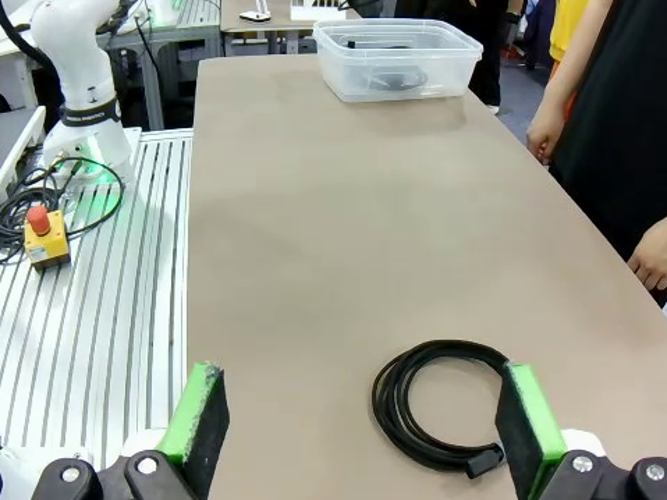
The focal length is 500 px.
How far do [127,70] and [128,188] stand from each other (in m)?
1.905

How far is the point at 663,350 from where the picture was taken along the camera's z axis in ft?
1.723

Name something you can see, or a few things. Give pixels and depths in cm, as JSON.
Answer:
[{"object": "bin", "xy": [397, 57], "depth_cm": 89.8}]

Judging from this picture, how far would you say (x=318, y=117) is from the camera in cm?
90.5

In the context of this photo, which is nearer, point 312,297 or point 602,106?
point 312,297

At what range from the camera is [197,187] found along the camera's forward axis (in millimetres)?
728

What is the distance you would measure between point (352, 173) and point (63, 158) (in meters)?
0.621

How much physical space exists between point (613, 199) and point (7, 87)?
2292 mm

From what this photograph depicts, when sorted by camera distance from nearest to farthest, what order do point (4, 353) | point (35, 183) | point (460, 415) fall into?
1. point (460, 415)
2. point (4, 353)
3. point (35, 183)

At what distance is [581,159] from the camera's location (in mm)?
872

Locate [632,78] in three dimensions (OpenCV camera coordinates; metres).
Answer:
(0.500, -0.287, 0.706)

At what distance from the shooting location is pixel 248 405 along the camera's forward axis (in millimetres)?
463

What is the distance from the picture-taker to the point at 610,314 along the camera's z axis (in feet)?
1.870

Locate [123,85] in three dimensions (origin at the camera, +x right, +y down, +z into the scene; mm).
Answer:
(-1131, -876, 2445)

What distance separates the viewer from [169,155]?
1069 mm

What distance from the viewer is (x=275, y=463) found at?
0.421 metres

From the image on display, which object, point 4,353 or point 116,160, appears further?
point 116,160

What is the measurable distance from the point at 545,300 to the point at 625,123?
1.320 feet
